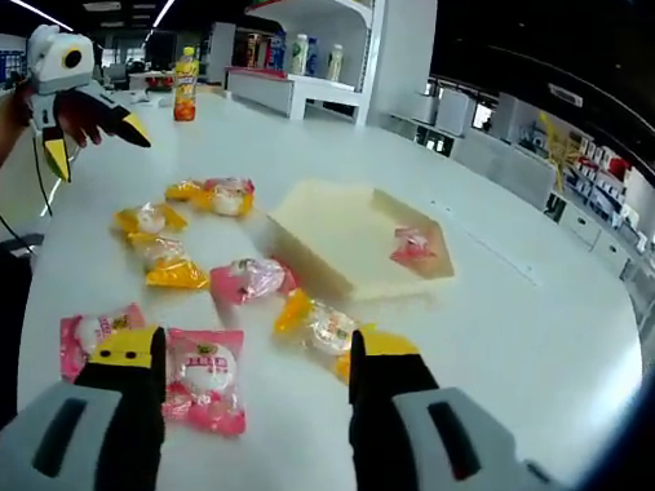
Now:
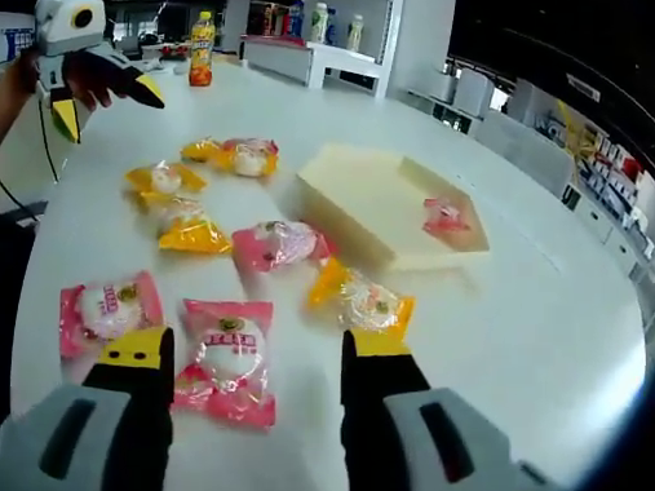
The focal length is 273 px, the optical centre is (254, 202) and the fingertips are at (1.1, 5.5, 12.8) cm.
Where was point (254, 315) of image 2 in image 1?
[226, 341]
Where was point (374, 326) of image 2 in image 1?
[334, 349]
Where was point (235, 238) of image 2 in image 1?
[213, 274]
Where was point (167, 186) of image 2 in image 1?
[151, 227]
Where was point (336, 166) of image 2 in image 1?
[307, 203]
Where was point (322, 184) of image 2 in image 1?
[291, 223]
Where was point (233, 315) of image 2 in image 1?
[208, 342]
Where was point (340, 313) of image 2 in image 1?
[304, 339]
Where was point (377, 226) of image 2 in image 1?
[342, 260]
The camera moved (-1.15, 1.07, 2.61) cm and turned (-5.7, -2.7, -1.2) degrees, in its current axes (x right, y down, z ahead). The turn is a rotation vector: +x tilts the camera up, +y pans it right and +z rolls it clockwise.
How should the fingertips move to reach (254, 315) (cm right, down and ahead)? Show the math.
Match in image 1: (226, 341)
Lens distortion: too large to triangulate
Depth ≈ 13.8 cm
Right of the camera ≈ 0.0 cm
Down from the camera ≈ 6.1 cm
Offset = (right, down, depth) − fingertips = (0.0, 6.1, 13.8) − (1.1, 5.5, 12.8) = (-1.1, 0.6, 1.0) cm
Is that point where the fingertips would close? maybe
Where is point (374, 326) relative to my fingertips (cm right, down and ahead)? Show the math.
Match in image 1: (334, 349)
Lens distortion: too large to triangulate
Depth ≈ 13.5 cm
Right of the camera ≈ 6.9 cm
Down from the camera ≈ 7.1 cm
Offset = (right, down, depth) − fingertips = (6.9, 7.1, 13.5) − (1.1, 5.5, 12.8) = (5.8, 1.6, 0.7) cm
Is that point where the fingertips would close? no
